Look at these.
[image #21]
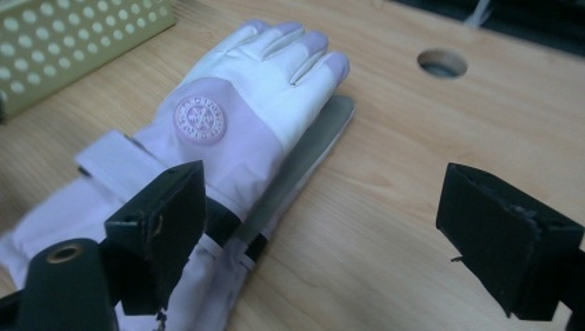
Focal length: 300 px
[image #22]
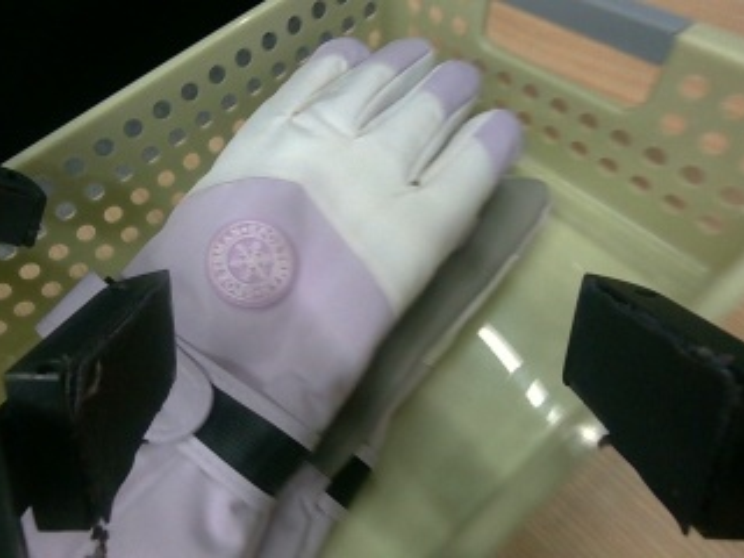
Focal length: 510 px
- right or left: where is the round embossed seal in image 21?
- Left
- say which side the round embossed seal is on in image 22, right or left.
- Left
